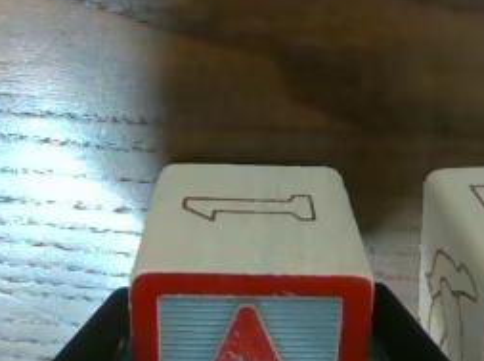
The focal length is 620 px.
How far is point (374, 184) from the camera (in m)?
0.10
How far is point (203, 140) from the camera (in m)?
0.10
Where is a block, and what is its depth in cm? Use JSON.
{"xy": [253, 287], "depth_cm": 7.6}
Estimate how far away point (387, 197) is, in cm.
10.5
